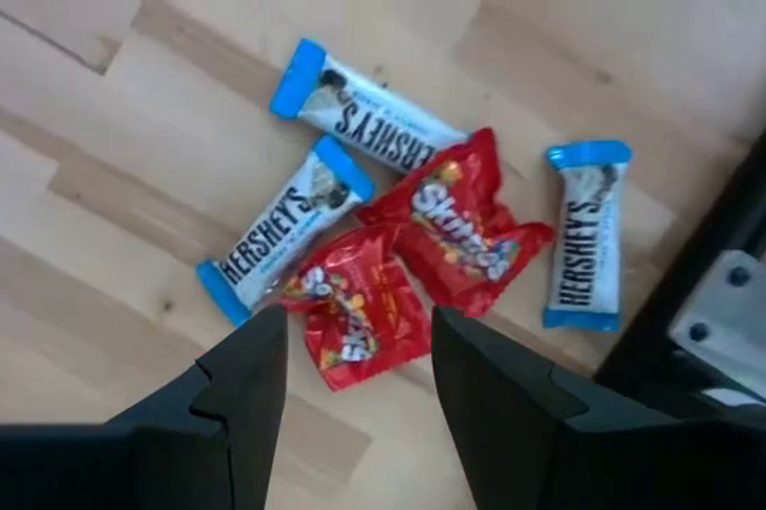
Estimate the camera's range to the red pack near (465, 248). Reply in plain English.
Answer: The depth is 207 millimetres.
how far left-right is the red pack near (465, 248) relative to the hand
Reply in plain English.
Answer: I'd say 51 millimetres right.
